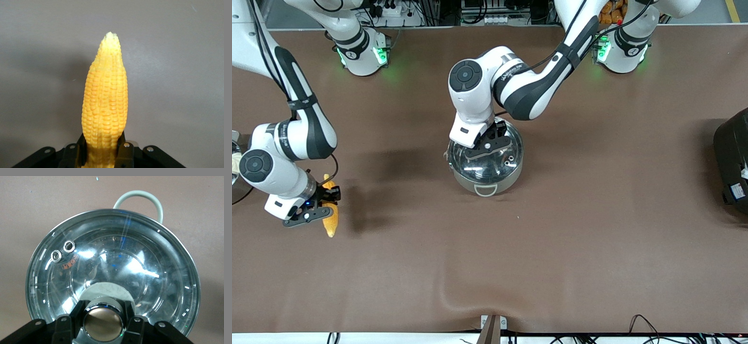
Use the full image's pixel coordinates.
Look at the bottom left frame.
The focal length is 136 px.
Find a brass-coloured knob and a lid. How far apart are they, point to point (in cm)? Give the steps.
Brass-coloured knob: pixel (103, 323), depth ≈ 12.9 cm
Lid: pixel (140, 264), depth ≈ 18.4 cm
Gap across the image ≈ 7.2 cm
Depth gap = 18.4 - 12.9 = 5.5 cm
Total distance = sqrt(gap across the image^2 + depth gap^2) = sqrt(7.2^2 + 5.5^2) = 9.1 cm
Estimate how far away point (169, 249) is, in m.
0.170
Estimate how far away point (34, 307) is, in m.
0.197
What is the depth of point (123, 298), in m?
0.148
